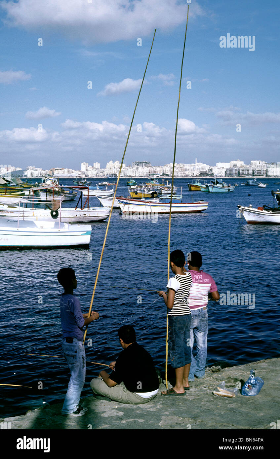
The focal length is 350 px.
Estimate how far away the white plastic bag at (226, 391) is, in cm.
502.3
